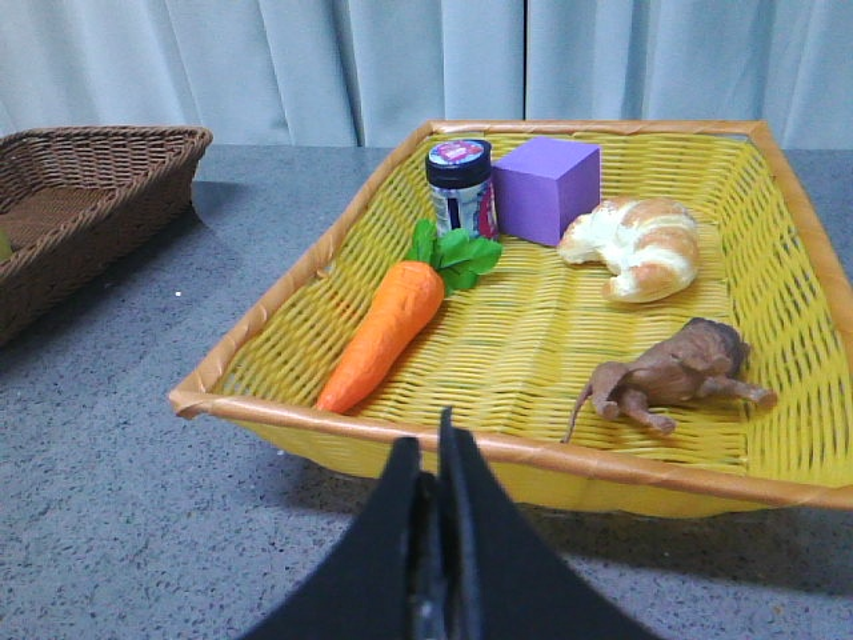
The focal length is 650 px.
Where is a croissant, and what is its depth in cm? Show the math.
Pixel: (644, 239)
Opposite edges: (557, 249), (697, 249)
Span in pixels = 697 - 557 = 140 px
Actual span ≈ 9.8 cm
Depth = focal length * actual span / span in pixels = 650 * 9.8 / 140 = 45.5 cm
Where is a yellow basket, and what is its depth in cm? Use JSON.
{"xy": [511, 350], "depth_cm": 40.8}
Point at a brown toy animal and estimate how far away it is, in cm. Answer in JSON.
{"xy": [695, 363], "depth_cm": 33.0}
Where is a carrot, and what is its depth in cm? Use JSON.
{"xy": [443, 266], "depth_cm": 46.2}
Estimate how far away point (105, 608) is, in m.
0.287
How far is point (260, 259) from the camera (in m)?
0.550
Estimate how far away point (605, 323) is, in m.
0.426
